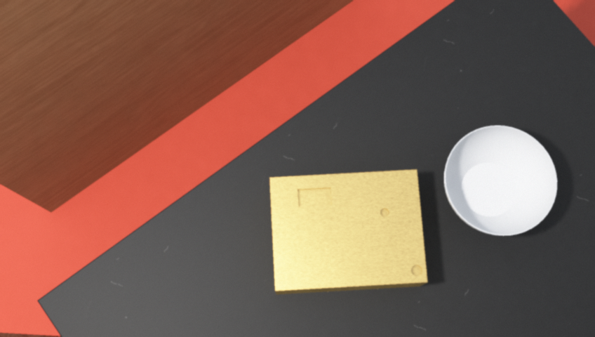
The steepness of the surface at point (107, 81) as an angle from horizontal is 90°.
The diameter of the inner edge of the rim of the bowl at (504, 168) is 158 millimeters.
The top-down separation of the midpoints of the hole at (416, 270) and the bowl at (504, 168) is 178 millimeters.
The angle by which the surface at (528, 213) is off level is 57°.
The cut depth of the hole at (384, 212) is 6 millimeters.
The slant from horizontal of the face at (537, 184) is 57°.
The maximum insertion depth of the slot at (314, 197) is 5 millimeters.
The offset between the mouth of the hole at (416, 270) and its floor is 6 millimeters.
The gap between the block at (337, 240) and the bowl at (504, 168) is 37 millimeters.
